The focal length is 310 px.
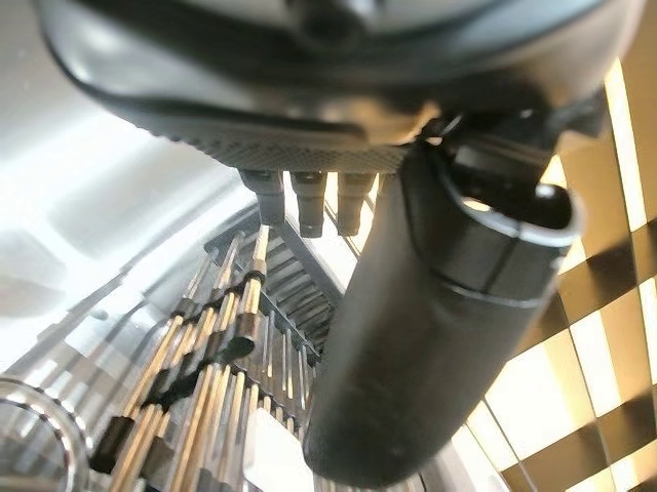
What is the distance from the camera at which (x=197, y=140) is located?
0.065m

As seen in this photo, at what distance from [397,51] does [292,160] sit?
0.122 feet

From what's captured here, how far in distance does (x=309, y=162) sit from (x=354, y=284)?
0.032 metres

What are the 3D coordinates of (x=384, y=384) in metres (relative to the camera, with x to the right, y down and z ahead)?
(0.009, 0.029, 0.072)

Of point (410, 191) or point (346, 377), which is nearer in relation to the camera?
point (410, 191)

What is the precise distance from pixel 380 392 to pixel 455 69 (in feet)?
0.215

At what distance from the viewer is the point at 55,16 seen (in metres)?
0.041

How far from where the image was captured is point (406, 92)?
0.161ft

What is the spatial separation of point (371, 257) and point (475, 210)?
2.4 cm

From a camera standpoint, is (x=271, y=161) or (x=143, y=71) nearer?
(x=143, y=71)

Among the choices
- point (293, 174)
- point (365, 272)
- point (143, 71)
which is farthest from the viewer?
point (293, 174)

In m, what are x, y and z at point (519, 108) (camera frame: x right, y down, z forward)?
(0.028, -0.024, 0.050)

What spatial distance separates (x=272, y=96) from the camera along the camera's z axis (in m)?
0.051

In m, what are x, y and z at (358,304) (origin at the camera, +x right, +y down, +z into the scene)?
(0.003, 0.011, 0.072)

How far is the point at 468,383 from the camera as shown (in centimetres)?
6.8

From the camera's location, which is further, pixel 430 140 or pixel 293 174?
pixel 293 174

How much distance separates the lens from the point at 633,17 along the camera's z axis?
46mm

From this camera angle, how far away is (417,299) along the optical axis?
5.8 centimetres

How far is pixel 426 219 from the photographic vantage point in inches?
2.13

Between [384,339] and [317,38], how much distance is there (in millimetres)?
55

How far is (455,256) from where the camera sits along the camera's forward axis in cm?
5.2

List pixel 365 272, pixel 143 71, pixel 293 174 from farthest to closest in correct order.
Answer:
pixel 293 174, pixel 365 272, pixel 143 71

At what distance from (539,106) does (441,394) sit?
0.059 m
